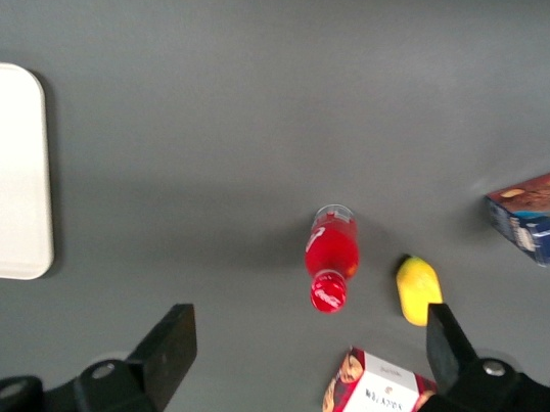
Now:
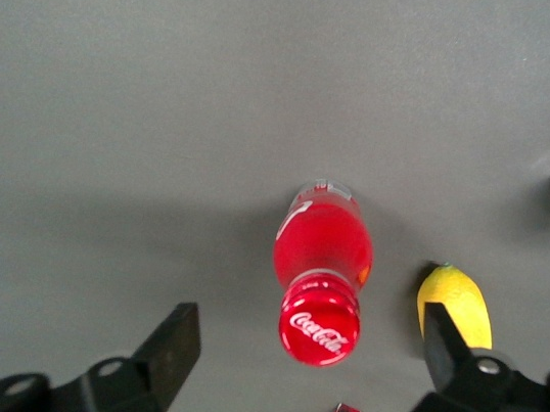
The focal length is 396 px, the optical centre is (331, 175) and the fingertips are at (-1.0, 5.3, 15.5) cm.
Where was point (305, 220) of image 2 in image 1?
[321, 241]
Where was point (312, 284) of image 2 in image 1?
[324, 277]
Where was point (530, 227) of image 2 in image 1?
[470, 229]
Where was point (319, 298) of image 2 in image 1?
[328, 285]
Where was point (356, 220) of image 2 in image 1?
[349, 239]
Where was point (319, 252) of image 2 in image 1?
[328, 259]
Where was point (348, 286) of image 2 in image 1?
[341, 279]
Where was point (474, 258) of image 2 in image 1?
[433, 250]
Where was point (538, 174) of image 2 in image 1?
[474, 194]
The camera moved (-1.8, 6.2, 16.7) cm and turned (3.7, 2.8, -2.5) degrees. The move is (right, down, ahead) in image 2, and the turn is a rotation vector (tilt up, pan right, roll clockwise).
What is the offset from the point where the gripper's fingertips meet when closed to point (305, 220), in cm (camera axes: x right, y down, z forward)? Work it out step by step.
Match in image 1: (321, 241)
Lens distortion: small
With the camera's turn undone = (321, 241) rotated by (-3.7, -2.8, 2.5) degrees = (298, 267)
Shift in y = 267 - 220 = 47 px
Pixels from centre = 267 - 175 = 92 px
Depth = (focal length × move down - pixels from centre × move ahead) / shift = (396 × 6.2 - 92 × 16.7) / 47 = (2455.2 - 1536.4) / 47 = 918.8 / 47 = 19.5 cm
Right of the camera = (x - centre x) × depth / focal length = (305 - 331) × 19.5 / 396 = -1.3 cm
Down from the camera = (y - centre y) × depth / focal length = (220 - 175) × 19.5 / 396 = 2.2 cm
Offset = (right, down, depth) - fingertips = (-1.3, 2.2, 19.5) - (-1.0, 5.3, 15.5) = (-0.3, -3.1, 4.0) cm
Would the fingertips close on that exact spot? no
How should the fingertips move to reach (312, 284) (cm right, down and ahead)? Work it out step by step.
Match in image 1: (324, 277)
Lens distortion: small, but the shift is too small to rely on once the turn is undone
Estimated depth ≈ 14.0 cm
Right of the camera = (x - centre x) × depth / focal length = (312 - 331) × 14.0 / 396 = -0.7 cm
Down from the camera = (y - centre y) × depth / focal length = (284 - 175) × 14.0 / 396 = 3.9 cm
Offset = (right, down, depth) - fingertips = (-0.7, 3.9, 14.0) - (-1.0, 5.3, 15.5) = (0.3, -1.4, -1.5) cm
Would the fingertips close on that exact spot? maybe
